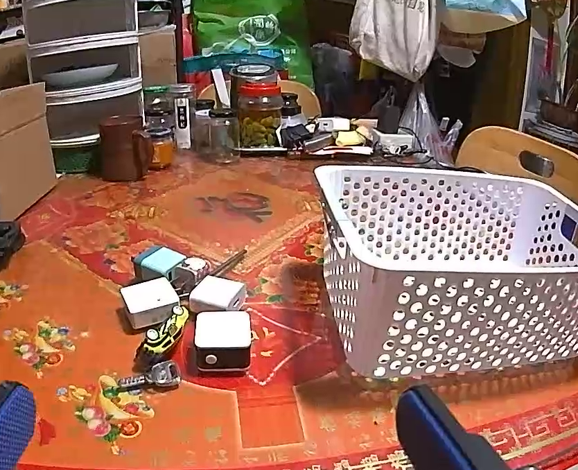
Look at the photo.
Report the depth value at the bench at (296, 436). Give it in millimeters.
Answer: From where the picture was taken, the bench at (296, 436) is about 299 millimeters away.
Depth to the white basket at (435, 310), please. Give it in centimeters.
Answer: The camera sees the white basket at (435, 310) at a depth of 30.0 centimeters.
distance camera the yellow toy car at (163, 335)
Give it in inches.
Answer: The yellow toy car at (163, 335) appears at a camera distance of 13.6 inches.
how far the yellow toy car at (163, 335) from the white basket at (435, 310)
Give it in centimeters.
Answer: Straight-line distance, the yellow toy car at (163, 335) to the white basket at (435, 310): 22.2 centimeters.
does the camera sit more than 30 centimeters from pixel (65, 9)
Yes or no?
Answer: Yes.
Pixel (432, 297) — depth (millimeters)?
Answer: The camera is separated from pixel (432, 297) by 297 millimeters.
